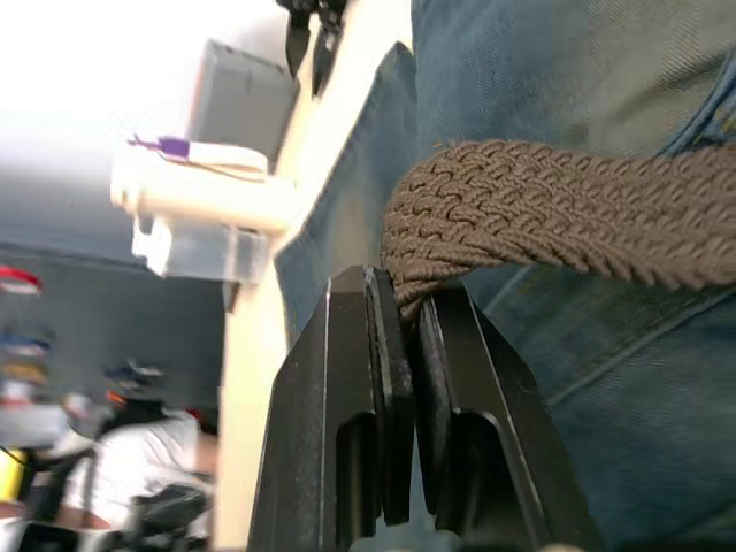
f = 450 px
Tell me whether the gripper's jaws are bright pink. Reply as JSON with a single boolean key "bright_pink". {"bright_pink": false}
Say the depth of the spot at pixel [552, 214]. Give it in centimetres. Roughly is fine. Write numbers in words. seven centimetres
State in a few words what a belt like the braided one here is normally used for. Holding up trousers
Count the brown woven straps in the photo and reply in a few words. One brown strap
